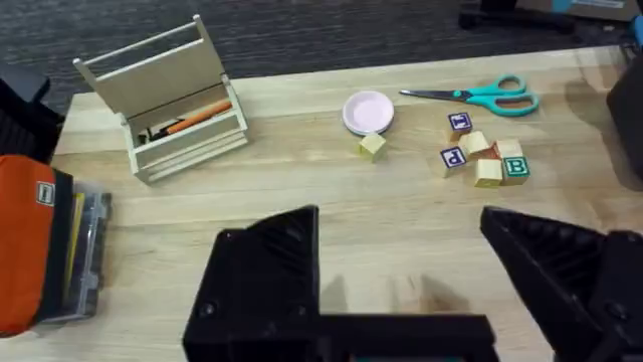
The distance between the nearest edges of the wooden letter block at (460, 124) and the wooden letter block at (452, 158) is 0.03 m.
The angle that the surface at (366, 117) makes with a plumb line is 88 deg.
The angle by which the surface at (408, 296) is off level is 2 deg.
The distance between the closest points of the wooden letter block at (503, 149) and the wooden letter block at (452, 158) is 0.04 m.
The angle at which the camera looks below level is 63 deg.
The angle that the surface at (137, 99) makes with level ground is 82 deg.
